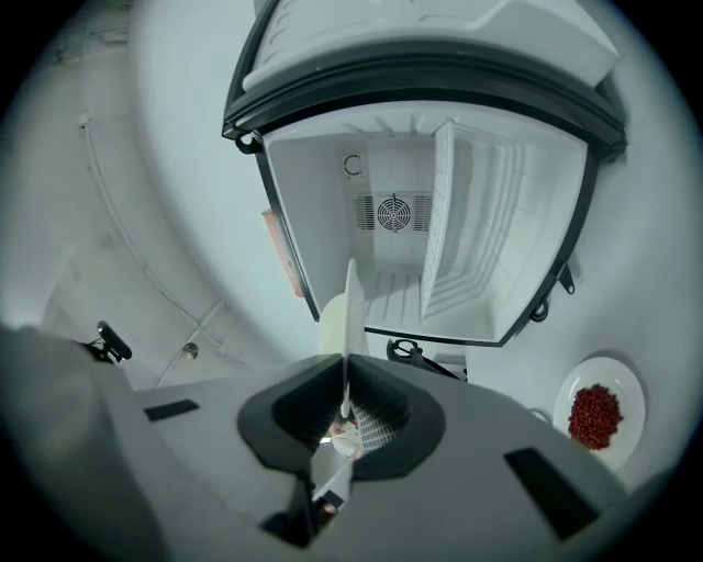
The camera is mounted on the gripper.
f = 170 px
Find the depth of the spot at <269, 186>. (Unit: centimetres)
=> 21.7
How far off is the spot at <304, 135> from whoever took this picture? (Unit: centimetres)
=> 18.2
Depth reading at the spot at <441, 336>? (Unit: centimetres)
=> 31.5
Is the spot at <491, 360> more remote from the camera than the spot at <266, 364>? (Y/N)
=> N
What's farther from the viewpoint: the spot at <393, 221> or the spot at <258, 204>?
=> spot at <258, 204>
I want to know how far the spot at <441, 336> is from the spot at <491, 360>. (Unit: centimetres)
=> 25.0
